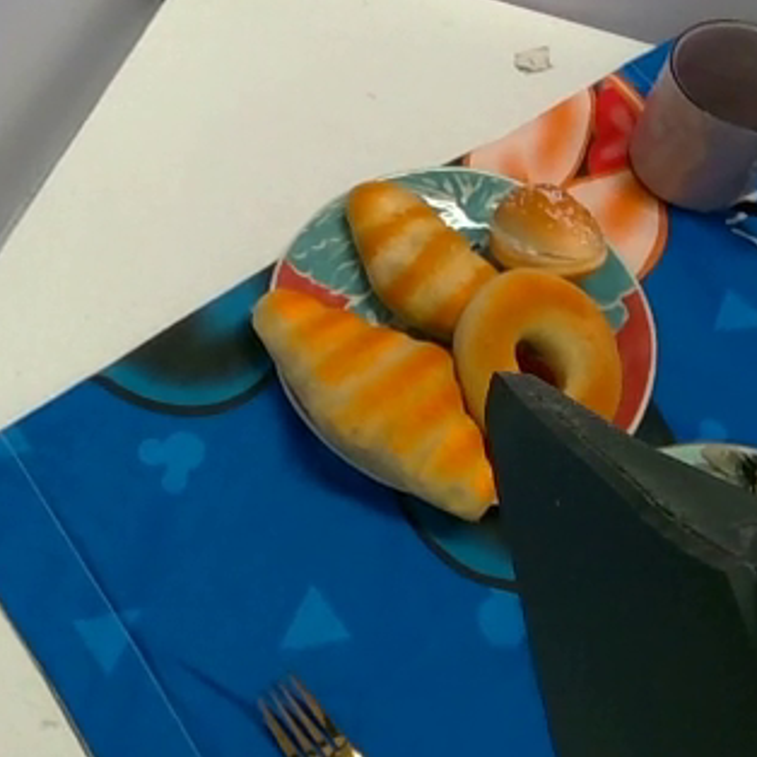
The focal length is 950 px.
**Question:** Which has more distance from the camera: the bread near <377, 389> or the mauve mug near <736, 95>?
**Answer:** mauve mug

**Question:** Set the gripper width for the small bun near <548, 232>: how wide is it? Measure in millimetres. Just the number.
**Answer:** 61

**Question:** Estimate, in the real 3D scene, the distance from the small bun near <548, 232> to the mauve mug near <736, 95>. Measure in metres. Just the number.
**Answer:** 0.179

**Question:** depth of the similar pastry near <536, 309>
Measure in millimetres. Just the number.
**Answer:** 480

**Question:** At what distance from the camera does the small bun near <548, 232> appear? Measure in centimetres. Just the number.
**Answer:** 50.9

